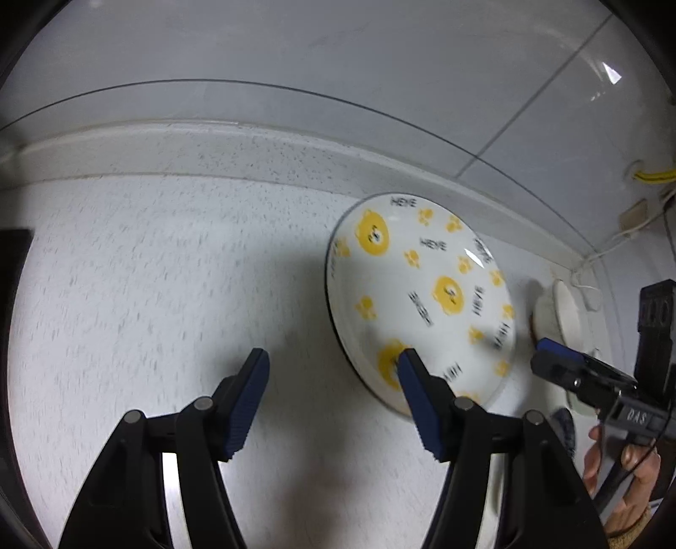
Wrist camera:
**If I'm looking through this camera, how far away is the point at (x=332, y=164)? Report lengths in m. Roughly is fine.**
The camera is 0.21 meters from the point at (x=332, y=164).

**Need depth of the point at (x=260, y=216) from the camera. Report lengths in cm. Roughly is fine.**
Around 20 centimeters.

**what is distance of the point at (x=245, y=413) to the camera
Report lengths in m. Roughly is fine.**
Its depth is about 0.08 meters.

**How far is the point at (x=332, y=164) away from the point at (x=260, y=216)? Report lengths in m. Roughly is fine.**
Roughly 0.08 meters.

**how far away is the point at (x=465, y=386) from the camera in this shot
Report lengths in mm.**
Somewhere near 195 millimeters.

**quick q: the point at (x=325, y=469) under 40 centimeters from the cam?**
yes

